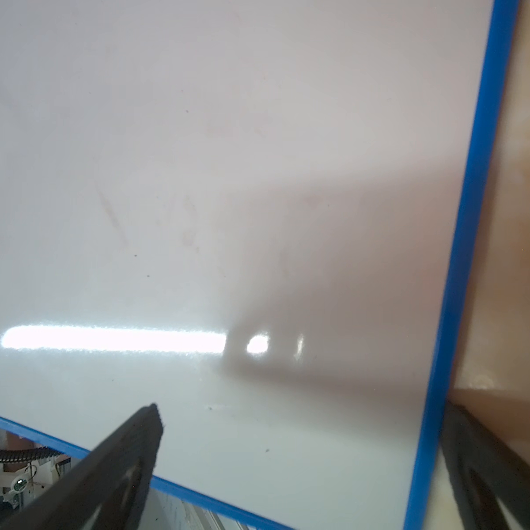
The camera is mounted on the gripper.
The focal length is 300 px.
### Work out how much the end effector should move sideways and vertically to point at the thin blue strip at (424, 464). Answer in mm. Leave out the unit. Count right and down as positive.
(+43, +15)

